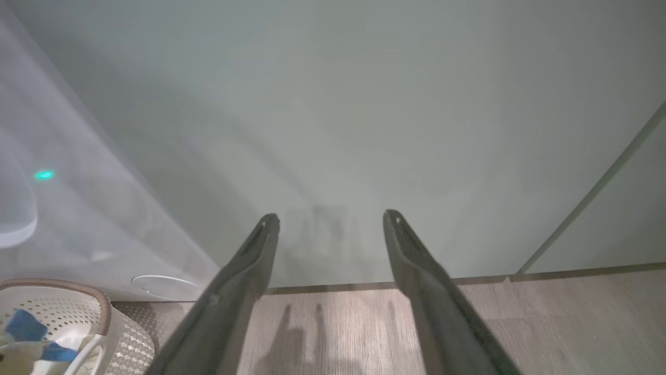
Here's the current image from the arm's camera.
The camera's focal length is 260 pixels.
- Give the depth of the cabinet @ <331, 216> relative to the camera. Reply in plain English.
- Seen from the camera, the cabinet @ <331, 216> lies at a depth of 10.0 inches.
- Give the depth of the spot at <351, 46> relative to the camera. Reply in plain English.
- Seen from the camera, the spot at <351, 46> lies at a depth of 5.5 inches.
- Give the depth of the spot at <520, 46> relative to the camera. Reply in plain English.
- Seen from the camera, the spot at <520, 46> lies at a depth of 5.5 inches.
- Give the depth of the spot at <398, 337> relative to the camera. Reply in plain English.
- Seen from the camera, the spot at <398, 337> lies at a depth of 15.6 inches.
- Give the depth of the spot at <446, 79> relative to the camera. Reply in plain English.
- Seen from the camera, the spot at <446, 79> lies at a depth of 6.1 inches.
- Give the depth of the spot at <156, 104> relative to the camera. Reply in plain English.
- Seen from the camera, the spot at <156, 104> lies at a depth of 6.4 inches.
